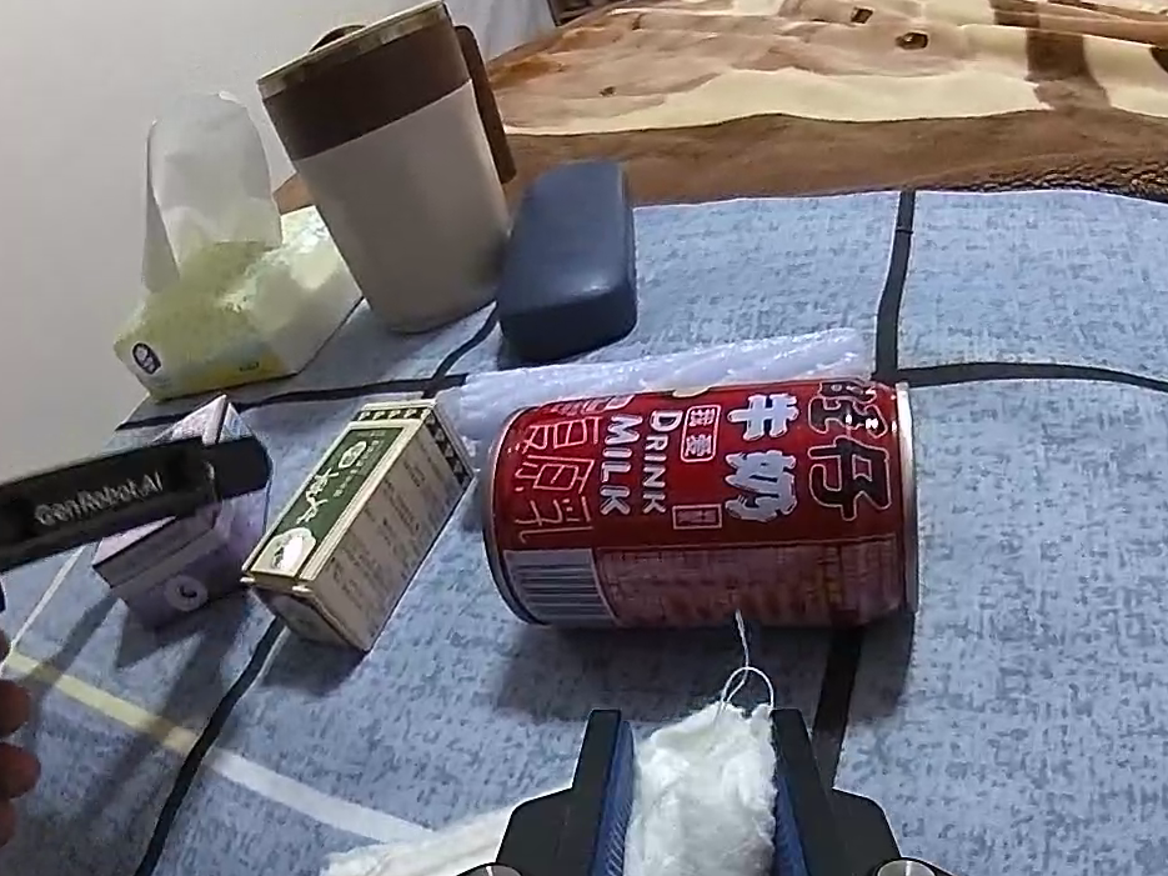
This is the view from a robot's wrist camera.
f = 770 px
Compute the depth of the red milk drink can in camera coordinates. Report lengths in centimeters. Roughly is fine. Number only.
14
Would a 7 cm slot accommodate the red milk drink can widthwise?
yes
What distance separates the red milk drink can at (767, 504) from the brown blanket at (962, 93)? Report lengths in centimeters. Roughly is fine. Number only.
57
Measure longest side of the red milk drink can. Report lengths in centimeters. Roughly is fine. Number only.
8
